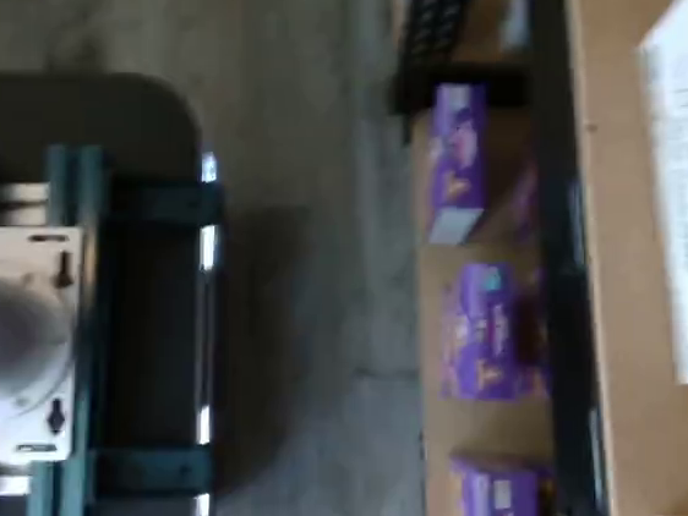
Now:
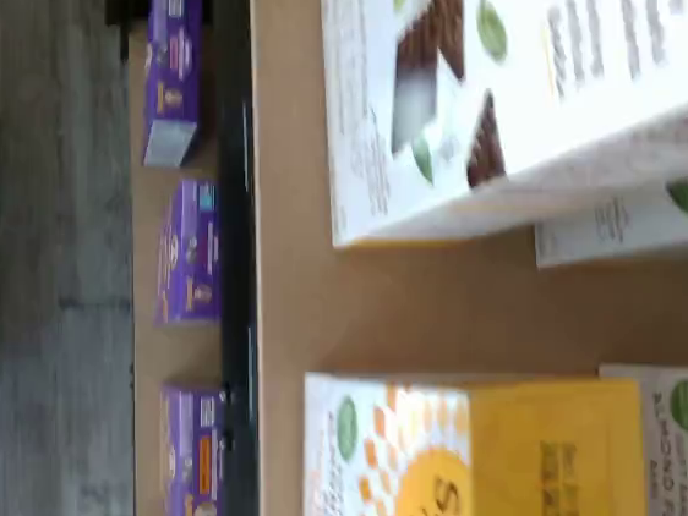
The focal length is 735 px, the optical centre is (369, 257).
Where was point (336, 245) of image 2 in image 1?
[683, 380]
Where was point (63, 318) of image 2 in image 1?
[359, 386]
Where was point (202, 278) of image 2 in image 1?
[491, 358]
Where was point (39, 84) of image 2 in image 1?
[336, 174]
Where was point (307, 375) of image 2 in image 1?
out of view
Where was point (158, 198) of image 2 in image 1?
[441, 274]
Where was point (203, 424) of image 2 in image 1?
[498, 506]
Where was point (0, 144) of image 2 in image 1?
[306, 230]
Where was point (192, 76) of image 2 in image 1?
[478, 162]
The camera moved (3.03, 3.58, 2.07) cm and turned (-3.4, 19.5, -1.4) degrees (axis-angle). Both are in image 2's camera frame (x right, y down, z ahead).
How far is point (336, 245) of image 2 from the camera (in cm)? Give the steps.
Same point in image 1: (683, 380)
Lens distortion: small
Corrected for the turn = (683, 380) rotated by (3.4, -19.5, 1.4) degrees = (412, 331)
Disparity in y = 331 - 245 = 86 px
Pixels from centre = 331 - 257 = 74 px
Depth = (focal length * move down - pixels from centre * move ahead) / disparity = (735 * 3.58 - 74 * 2.07) / 86 = (2631.3 - 153.18) / 86 = 2478.12 / 86 = 28.8 cm
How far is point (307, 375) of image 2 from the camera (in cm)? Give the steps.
Same point in image 1: out of view, so can't triangulate
Depth ≈ 27.7 cm
